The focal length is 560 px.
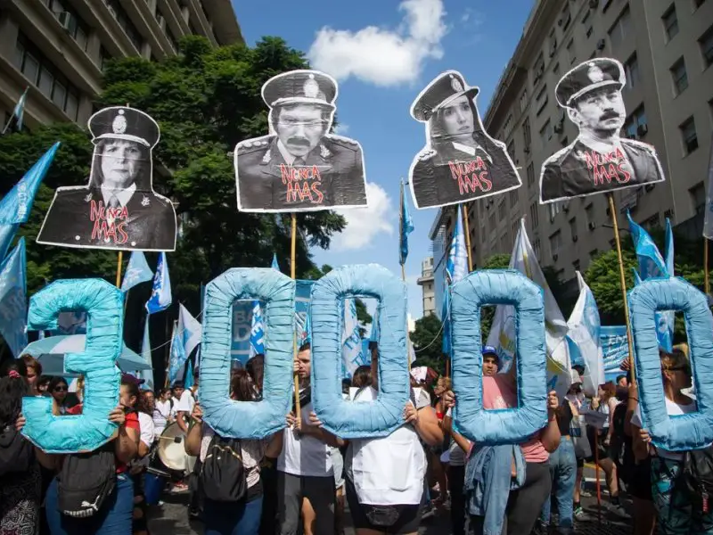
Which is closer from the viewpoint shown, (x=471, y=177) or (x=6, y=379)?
(x=6, y=379)

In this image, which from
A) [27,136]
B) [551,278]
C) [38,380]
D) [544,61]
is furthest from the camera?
[544,61]

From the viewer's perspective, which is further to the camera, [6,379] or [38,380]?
[38,380]

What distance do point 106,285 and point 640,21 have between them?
2613cm

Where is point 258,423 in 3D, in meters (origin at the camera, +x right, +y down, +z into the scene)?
(-0.66, 1.04, 3.74)

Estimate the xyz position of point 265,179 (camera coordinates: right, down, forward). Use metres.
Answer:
(-0.89, -0.86, 5.46)

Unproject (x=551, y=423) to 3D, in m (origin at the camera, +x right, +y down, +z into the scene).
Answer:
(1.44, 1.15, 4.13)

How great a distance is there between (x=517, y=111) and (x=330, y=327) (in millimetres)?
41552

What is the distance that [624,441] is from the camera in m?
5.49

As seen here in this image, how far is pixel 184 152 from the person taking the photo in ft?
56.4

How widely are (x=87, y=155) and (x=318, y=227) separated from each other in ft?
25.7

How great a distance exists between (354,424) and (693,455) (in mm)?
2464

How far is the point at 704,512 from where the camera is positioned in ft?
12.8

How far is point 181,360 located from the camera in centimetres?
1164

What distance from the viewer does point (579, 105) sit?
6652 mm

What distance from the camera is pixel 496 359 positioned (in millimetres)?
4998

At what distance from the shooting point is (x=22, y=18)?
17.4 meters

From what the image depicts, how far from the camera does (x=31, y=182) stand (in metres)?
5.72

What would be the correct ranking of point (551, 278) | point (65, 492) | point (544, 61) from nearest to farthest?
point (65, 492) < point (551, 278) < point (544, 61)

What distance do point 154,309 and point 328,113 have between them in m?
7.98

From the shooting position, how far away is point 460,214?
21.7 ft

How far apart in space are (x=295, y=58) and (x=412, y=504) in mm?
16422

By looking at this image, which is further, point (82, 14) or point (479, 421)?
point (82, 14)
